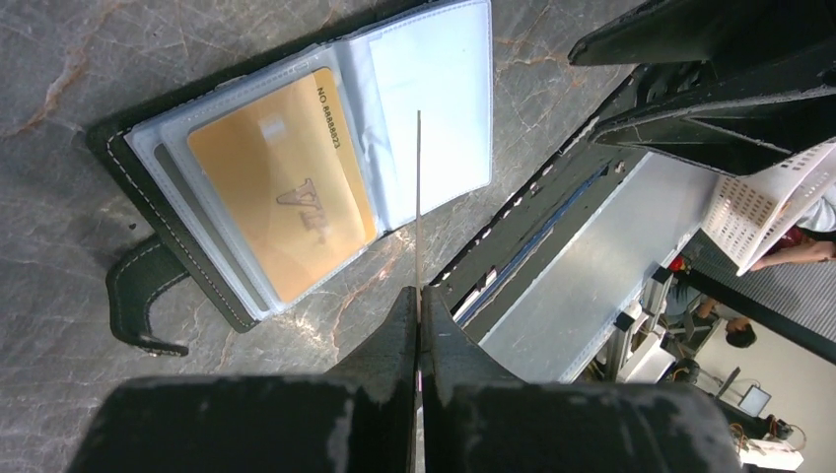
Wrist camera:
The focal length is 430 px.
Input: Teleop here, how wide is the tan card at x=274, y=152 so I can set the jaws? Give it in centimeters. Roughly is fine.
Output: 5 centimeters
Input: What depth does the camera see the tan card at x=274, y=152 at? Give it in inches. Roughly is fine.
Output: 6 inches
